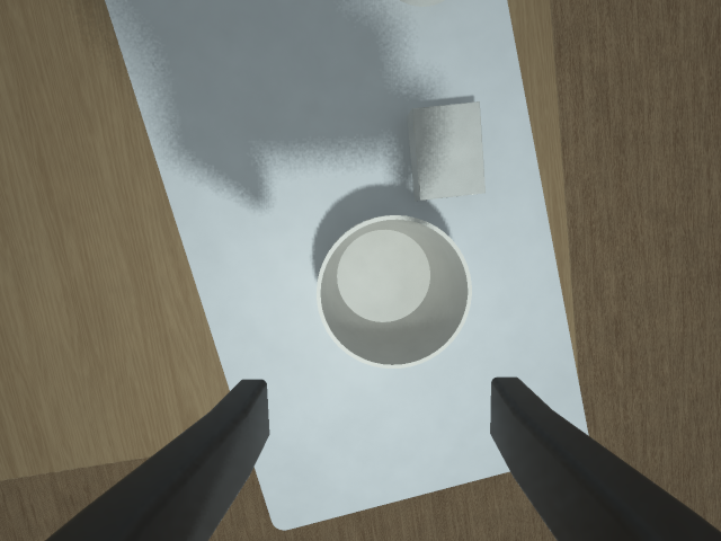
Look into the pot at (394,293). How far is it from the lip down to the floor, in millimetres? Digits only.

91

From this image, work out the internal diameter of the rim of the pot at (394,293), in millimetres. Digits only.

120

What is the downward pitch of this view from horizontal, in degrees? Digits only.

82

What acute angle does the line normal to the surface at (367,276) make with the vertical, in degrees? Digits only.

0

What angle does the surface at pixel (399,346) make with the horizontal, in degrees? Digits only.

85

